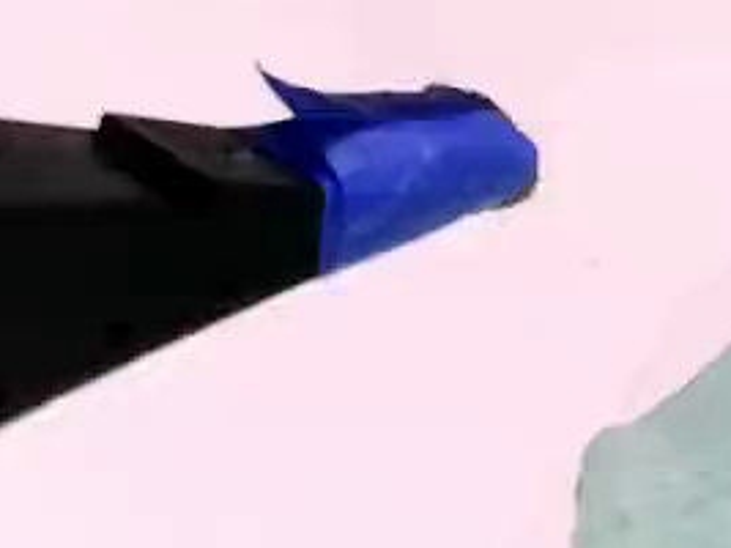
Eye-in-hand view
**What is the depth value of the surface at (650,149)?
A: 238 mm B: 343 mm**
A: 238 mm

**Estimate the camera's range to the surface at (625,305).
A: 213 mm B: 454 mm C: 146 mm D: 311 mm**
A: 213 mm

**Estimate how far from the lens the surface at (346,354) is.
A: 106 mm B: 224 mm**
B: 224 mm

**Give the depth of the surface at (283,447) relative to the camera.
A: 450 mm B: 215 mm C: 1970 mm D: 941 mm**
B: 215 mm

